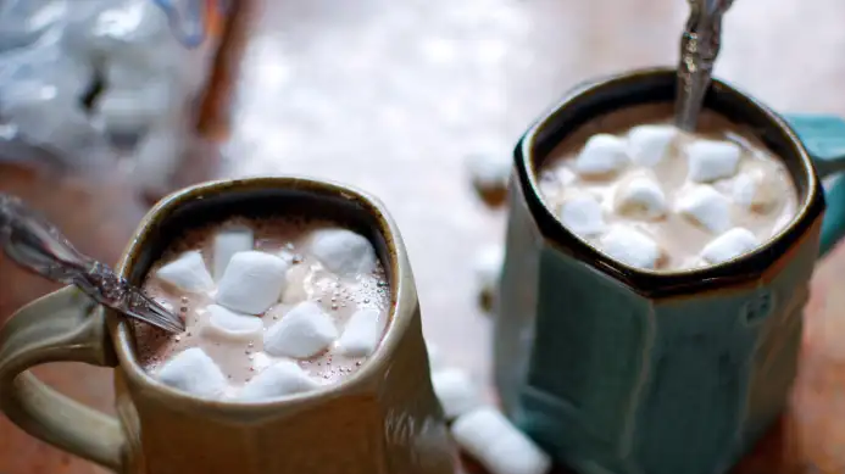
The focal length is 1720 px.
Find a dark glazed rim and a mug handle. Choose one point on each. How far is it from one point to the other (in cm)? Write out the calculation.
Dark glazed rim: pixel (666, 93), depth ≈ 50.4 cm
Mug handle: pixel (840, 172), depth ≈ 49.7 cm
Difference across the image ≈ 5.5 cm
Depth difference = 50.4 - 49.7 = 0.7 cm
Total distance = sqrt(difference across the image^2 + depth difference^2) = sqrt(5.5^2 + 0.7^2) = 5.5 cm
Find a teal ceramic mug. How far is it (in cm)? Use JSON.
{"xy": [662, 329], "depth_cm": 45.8}
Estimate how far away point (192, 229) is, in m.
0.468
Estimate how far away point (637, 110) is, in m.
0.505
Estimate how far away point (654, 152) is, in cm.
49.0
